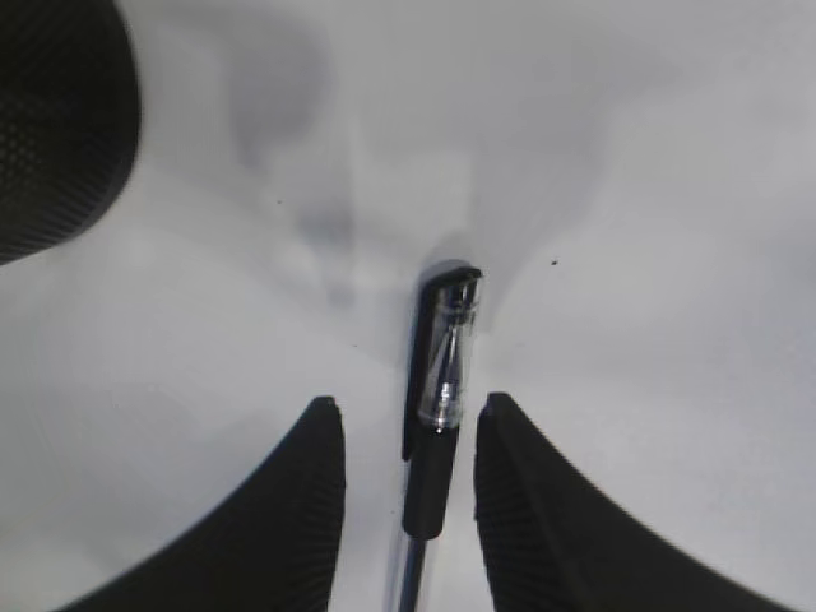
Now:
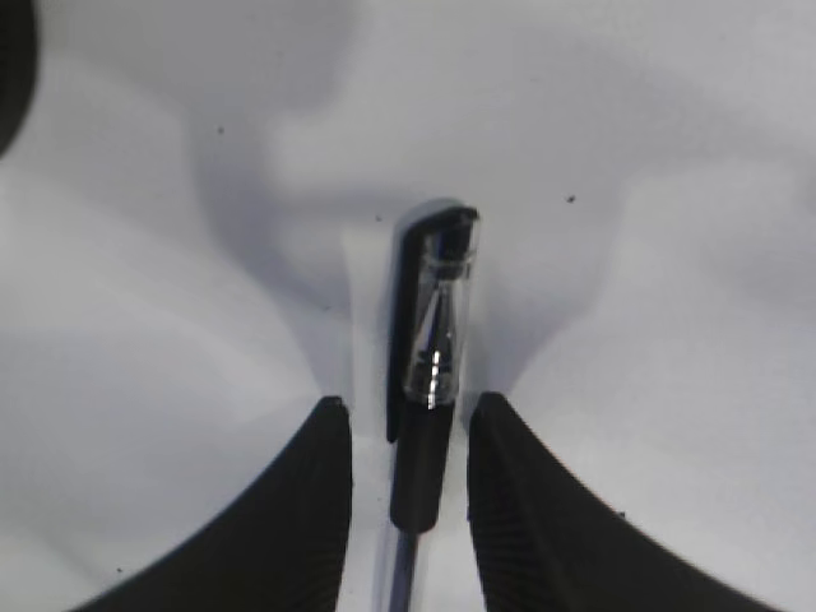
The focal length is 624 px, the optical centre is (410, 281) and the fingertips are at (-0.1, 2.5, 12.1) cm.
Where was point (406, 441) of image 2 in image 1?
[419, 460]
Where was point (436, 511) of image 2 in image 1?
[442, 520]
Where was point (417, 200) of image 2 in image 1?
[435, 260]
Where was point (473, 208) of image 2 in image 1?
[478, 269]
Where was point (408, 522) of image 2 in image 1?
[417, 530]
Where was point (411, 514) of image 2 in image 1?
[419, 523]
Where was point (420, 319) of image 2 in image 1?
[433, 356]
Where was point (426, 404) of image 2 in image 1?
[436, 427]
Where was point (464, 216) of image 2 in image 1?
[471, 274]
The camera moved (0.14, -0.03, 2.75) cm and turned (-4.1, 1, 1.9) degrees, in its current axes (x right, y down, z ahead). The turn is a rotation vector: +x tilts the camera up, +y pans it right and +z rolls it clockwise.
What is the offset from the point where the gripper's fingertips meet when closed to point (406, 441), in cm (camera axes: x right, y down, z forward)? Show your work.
Match in image 1: (419, 460)
Lens distortion: small
Without the rotation = (419, 460) rotated by (4.1, -1, -1.9) degrees = (413, 412)
Parallax in y = 412 - 441 = -29 px
Pixels from centre = 412 - 281 = 131 px
Depth = (focal length * move down - pixels from centre * move ahead) / parallax = (624 * (-0.03) - 131 * 2.75) / (-29) = (-18.72 - 360.25) / (-29) = -378.97 / (-29) = 13.1 cm
Right of the camera = (x - centre x) * depth / focal length = (406 - 410) * 13.1 / 624 = -0.1 cm
Down from the camera = (y - centre y) * depth / focal length = (441 - 281) * 13.1 / 624 = 3.4 cm
Offset = (right, down, depth) - fingertips = (-0.1, 3.4, 13.1) - (-0.1, 2.5, 12.1) = (0.0, 0.9, 1.0) cm
Between the fingers? maybe
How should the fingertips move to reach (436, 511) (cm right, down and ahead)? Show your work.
Match in image 1: (442, 520)
Lens distortion: small
Without the rotation = (442, 520) rotated by (4.1, -1, -1.9) degrees = (437, 469)
Parallax in y = 469 - 511 = -42 px
Pixels from centre = 469 - 281 = 188 px
Depth = (focal length * move down - pixels from centre * move ahead) / parallax = (624 * (-0.03) - 188 * 2.75) / (-42) = (-18.72 - 517) / (-42) = -535.72 / (-42) = 12.8 cm
Right of the camera = (x - centre x) * depth / focal length = (436 - 410) * 12.8 / 624 = 0.5 cm
Down from the camera = (y - centre y) * depth / focal length = (511 - 281) * 12.8 / 624 = 4.7 cm
Offset = (right, down, depth) - fingertips = (0.5, 4.7, 12.8) - (-0.1, 2.5, 12.1) = (0.6, 2.2, 0.7) cm
Between the fingers? no
